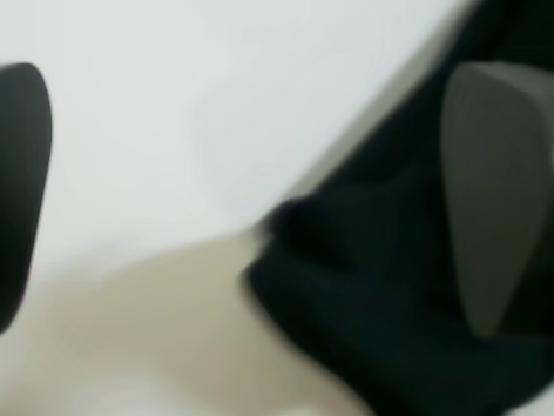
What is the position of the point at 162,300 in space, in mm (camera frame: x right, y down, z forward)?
(-47, 37, 268)

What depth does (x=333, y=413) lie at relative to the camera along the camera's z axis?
269mm

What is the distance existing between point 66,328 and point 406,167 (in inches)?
6.43

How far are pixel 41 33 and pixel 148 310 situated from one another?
4.71 inches

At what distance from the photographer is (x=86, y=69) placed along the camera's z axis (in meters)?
0.24

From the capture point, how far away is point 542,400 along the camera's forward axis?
24.7 cm

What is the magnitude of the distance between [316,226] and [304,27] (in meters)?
0.07

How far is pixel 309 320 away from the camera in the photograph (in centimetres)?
24.9

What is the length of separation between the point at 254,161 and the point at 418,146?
0.06 m

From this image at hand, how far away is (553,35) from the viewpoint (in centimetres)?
20.3

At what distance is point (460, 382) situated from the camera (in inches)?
9.68

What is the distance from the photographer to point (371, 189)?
22.7cm

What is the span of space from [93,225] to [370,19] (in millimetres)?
137

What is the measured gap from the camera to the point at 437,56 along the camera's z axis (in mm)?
212

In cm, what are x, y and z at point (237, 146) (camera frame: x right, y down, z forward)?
(-1.5, -2.3, 23.7)

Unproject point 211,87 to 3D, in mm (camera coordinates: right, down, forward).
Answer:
(-24, -44, 230)

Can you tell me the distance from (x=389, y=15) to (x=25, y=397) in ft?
0.77

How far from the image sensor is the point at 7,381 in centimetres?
30.0
